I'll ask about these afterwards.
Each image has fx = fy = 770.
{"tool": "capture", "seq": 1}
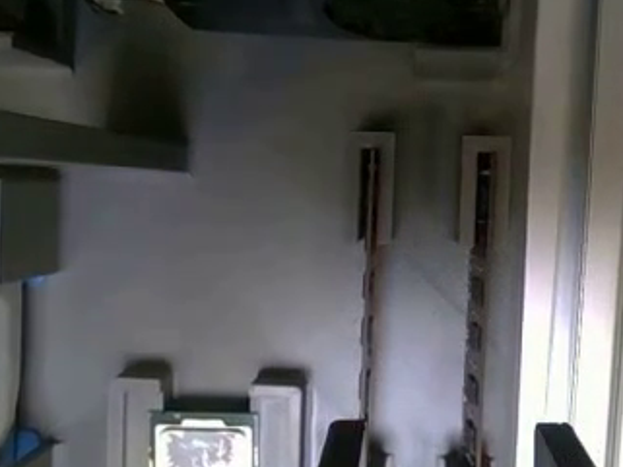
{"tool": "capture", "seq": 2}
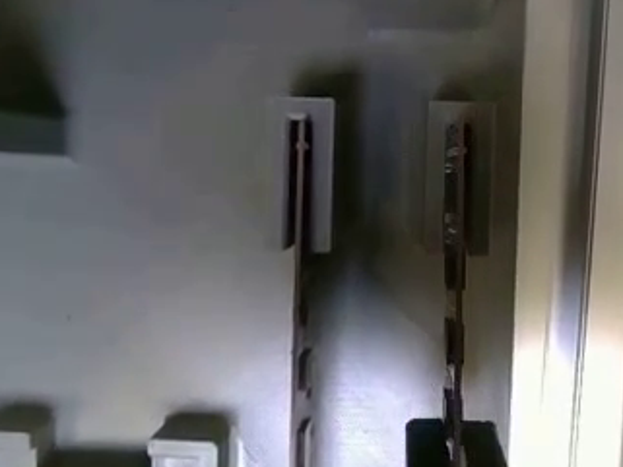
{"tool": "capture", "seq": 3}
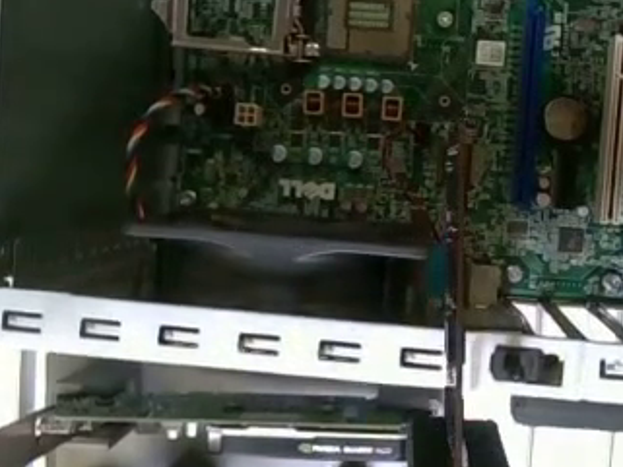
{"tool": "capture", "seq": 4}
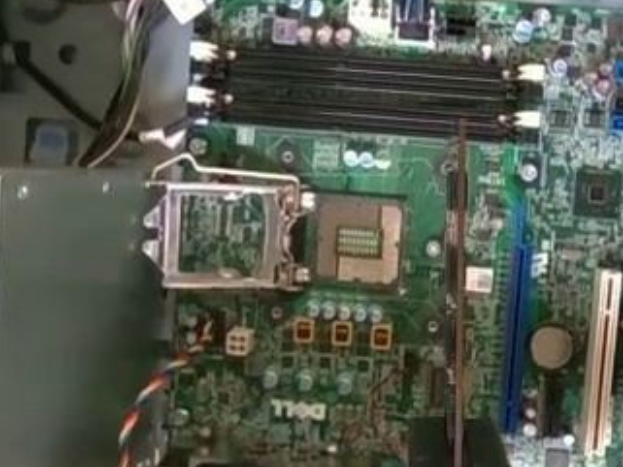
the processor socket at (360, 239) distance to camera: 14.3 inches.
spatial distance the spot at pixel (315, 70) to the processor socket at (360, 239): 3.2 inches.
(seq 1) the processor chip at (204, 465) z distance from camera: 10.3 inches.
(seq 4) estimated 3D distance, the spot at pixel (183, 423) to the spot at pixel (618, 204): 9.1 inches.
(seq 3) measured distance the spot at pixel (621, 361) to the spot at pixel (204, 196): 8.9 inches.
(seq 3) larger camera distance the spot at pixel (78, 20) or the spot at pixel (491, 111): The spot at pixel (491, 111).
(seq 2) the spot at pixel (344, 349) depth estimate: 7.8 inches.
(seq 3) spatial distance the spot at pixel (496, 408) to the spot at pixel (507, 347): 7.3 inches.
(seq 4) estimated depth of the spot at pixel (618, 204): 13.5 inches.
